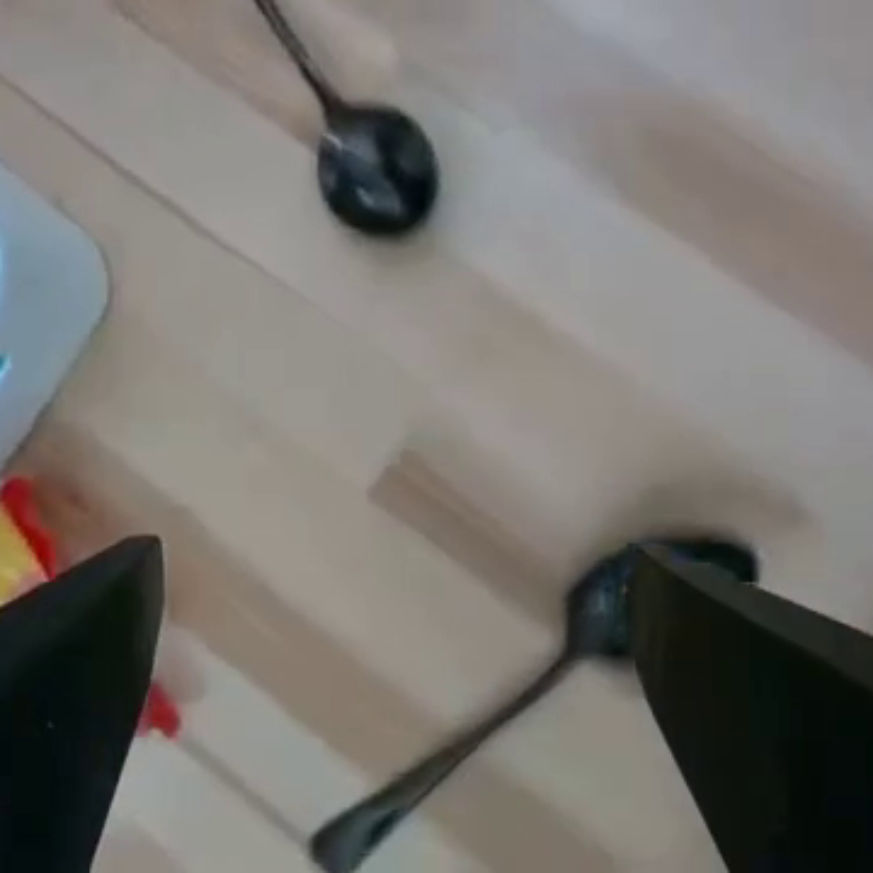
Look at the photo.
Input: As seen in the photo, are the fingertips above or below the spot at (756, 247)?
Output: below
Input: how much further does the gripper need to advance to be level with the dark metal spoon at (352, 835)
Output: 0.138 m
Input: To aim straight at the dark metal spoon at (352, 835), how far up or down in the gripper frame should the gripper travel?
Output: 0.199 m down
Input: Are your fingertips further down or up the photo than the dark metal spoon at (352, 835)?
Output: up
